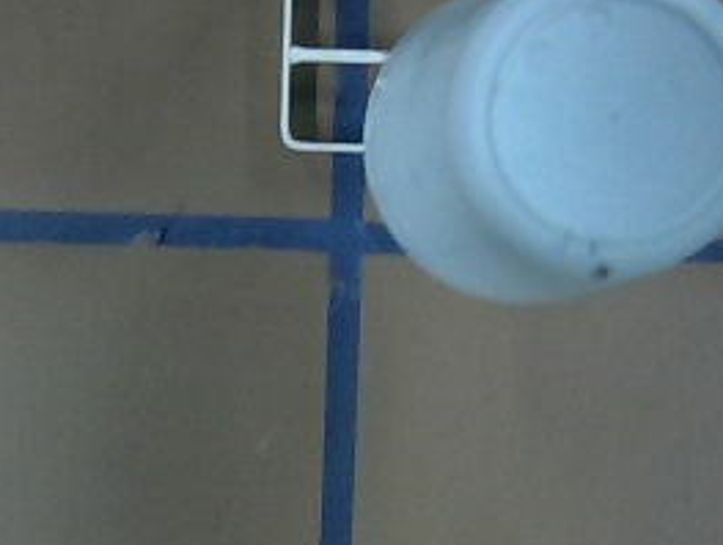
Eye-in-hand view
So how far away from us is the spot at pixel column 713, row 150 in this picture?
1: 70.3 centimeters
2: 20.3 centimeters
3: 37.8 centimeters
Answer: 2
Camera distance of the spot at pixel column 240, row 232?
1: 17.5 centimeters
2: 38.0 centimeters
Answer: 2
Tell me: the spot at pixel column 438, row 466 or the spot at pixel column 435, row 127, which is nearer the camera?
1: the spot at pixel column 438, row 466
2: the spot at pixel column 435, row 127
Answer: 2
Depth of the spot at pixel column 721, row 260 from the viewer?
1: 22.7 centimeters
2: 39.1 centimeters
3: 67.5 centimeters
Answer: 2
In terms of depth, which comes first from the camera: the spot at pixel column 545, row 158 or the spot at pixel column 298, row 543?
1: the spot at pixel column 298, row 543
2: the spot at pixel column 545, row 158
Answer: 2
